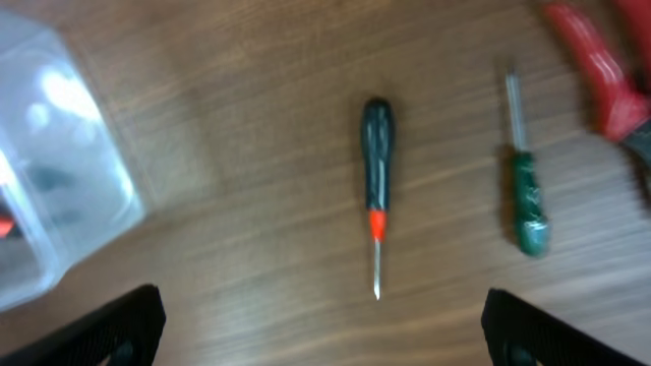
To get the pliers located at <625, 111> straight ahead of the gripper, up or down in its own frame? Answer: Up.
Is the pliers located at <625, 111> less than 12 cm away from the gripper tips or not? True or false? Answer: False.
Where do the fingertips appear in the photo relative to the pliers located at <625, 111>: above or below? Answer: Below.
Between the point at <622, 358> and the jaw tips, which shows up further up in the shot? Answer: The jaw tips.
